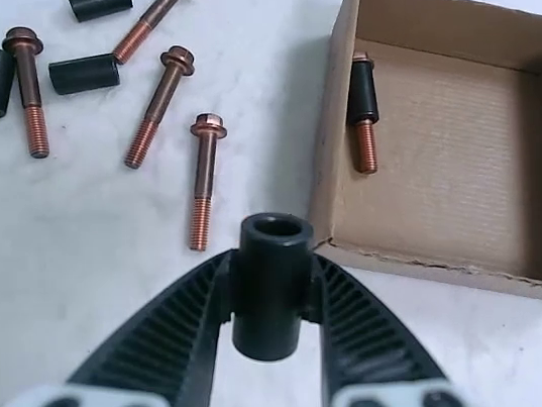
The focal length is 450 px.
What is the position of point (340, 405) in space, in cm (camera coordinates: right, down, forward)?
(1.1, 3.3, 7.5)

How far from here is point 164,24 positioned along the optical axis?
11.03 inches

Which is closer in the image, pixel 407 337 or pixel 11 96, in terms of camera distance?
pixel 407 337

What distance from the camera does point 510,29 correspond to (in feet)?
0.858

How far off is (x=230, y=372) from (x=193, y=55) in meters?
0.181

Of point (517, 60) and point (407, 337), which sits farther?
point (517, 60)

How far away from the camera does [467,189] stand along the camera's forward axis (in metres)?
0.265

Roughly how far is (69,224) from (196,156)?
0.075 metres

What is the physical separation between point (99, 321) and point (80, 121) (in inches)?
4.31

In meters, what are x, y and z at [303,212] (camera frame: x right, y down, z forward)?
(0.018, 0.005, 0.253)

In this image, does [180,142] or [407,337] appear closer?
[407,337]

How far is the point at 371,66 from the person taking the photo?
26.7cm

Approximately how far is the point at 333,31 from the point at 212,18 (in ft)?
0.250

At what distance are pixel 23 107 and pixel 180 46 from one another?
90 millimetres

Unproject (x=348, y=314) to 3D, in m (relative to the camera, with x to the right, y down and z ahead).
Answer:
(0.017, 0.025, 0.103)

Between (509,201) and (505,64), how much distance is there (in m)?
0.093

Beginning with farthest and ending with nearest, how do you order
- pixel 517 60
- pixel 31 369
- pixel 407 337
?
1. pixel 517 60
2. pixel 31 369
3. pixel 407 337

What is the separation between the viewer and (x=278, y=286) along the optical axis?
0.118 metres

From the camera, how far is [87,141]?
0.254 m

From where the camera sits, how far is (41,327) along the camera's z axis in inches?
8.81

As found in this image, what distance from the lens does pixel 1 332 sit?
0.726ft

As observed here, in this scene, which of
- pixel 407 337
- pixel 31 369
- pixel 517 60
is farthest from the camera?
pixel 517 60

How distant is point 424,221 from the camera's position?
0.257m
